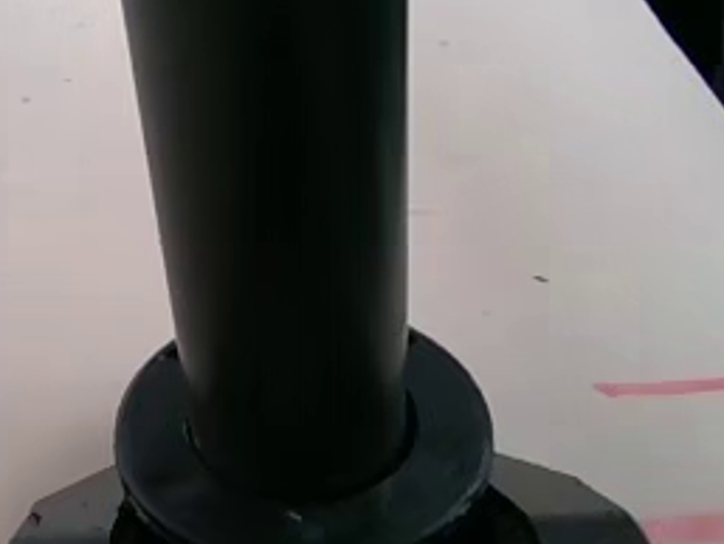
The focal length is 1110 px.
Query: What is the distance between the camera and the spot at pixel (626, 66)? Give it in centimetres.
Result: The camera is 20.0cm from the spot at pixel (626, 66).
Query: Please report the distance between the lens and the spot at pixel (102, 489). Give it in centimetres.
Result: It's about 8.1cm away.
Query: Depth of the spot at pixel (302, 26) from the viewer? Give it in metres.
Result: 0.063m or so.
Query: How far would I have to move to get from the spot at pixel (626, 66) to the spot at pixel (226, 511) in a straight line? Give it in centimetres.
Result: About 14.5cm, straight-line.
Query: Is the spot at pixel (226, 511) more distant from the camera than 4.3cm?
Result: Yep
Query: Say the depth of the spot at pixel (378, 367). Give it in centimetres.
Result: I'd estimate 7.6cm.
